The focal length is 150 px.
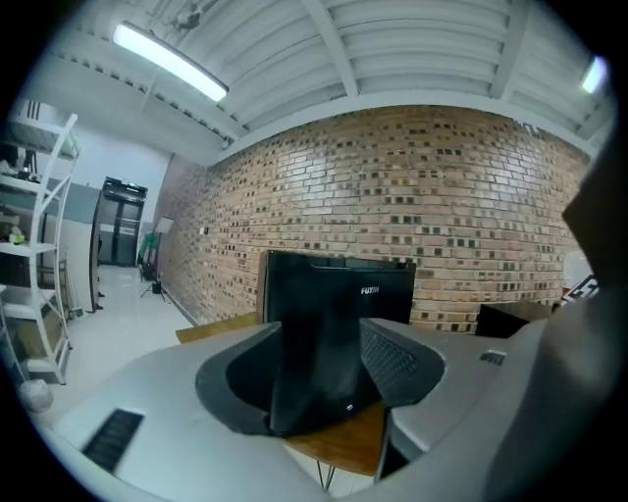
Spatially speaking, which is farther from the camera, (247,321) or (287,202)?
(287,202)

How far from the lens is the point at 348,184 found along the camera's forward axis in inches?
37.59

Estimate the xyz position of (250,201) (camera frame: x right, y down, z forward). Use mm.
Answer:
(-644, -436, 1341)

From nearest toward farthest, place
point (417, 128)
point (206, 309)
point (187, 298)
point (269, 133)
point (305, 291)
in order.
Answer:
point (305, 291) → point (417, 128) → point (269, 133) → point (206, 309) → point (187, 298)

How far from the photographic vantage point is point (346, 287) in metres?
0.283

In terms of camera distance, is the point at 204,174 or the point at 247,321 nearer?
the point at 247,321

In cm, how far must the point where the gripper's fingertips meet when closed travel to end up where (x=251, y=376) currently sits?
6.8

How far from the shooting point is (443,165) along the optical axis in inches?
27.65

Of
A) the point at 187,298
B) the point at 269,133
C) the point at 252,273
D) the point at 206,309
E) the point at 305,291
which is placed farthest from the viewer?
the point at 187,298

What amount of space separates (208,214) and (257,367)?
2201mm

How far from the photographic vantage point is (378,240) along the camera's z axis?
2.775 feet

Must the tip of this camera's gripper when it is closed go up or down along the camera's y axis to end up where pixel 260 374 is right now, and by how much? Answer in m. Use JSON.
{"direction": "down", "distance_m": 0.029}

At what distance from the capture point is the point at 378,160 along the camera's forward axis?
0.884 meters

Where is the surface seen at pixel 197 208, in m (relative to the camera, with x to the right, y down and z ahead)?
(-1.834, -0.583, 1.886)

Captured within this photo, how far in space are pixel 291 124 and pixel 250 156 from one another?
0.583m

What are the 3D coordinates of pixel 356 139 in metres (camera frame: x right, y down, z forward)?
(0.299, -0.806, 0.960)

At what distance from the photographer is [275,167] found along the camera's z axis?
1.261m

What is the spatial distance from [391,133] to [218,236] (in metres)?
1.937

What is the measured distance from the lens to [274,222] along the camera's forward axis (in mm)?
1186

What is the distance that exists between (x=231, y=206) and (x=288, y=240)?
0.917 metres

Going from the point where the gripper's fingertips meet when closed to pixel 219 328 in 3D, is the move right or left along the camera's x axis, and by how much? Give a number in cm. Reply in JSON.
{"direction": "left", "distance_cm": 58.4}

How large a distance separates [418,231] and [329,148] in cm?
89.5

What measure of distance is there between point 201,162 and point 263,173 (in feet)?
5.020

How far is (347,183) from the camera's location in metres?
0.959

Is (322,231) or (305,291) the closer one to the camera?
(305,291)

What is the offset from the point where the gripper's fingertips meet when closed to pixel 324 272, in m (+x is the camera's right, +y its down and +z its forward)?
(0.005, -0.006, 0.156)

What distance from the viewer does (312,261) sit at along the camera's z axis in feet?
0.849
